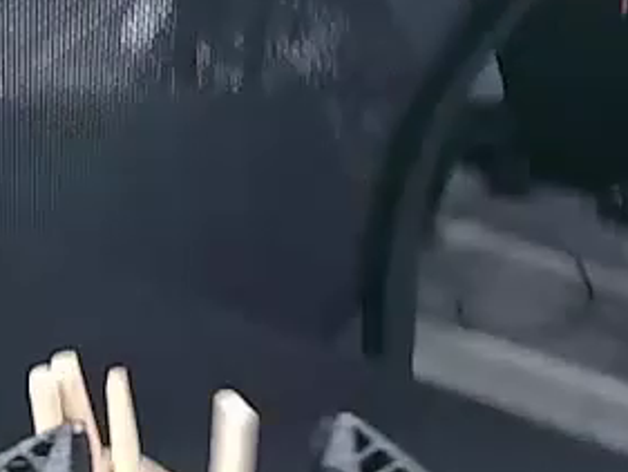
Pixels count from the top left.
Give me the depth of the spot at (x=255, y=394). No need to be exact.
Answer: Roughly 41 centimetres from the viewpoint.
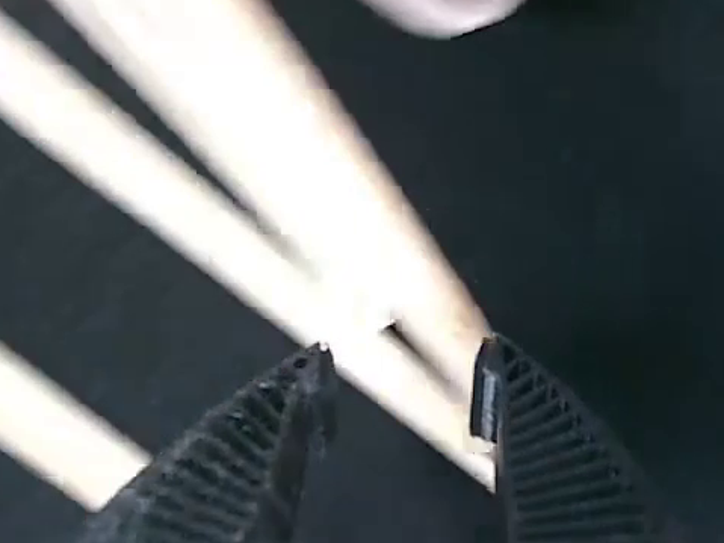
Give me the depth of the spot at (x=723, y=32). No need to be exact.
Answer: Roughly 19 centimetres from the viewpoint.
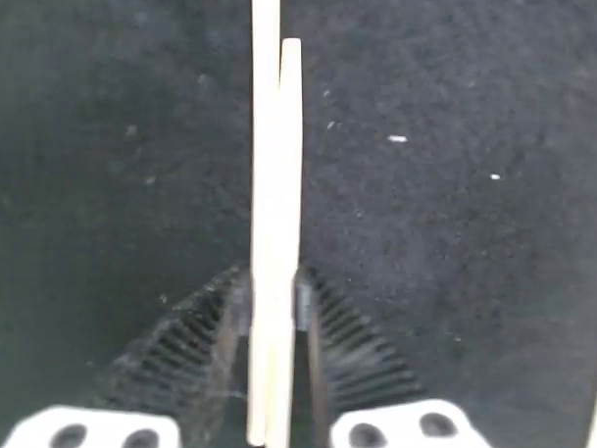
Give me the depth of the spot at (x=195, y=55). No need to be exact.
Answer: Roughly 10 centimetres from the viewpoint.
